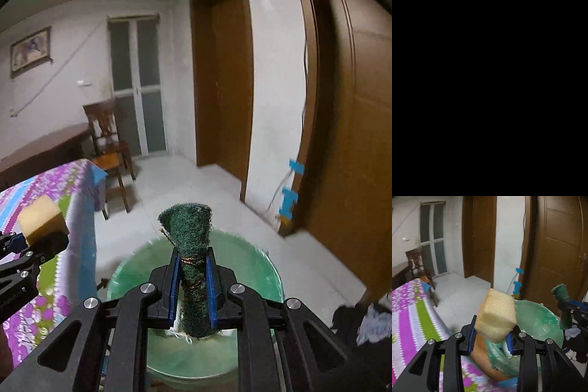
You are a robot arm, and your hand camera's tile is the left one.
(1) Does pixel [141, 221] lie farther from the camera than pixel [156, 93]? True or false?
Solution: False.
(2) what depth is pixel [74, 270] at
Use inches. Number only.
Solution: 10
(3) Please tell me the depth of pixel [79, 105] as seen from the camera. Use inches. Number only.
Solution: 67
(4) Estimate the true distance between pixel [74, 270] and pixel [324, 277]. Use inches. Number only.
Solution: 50
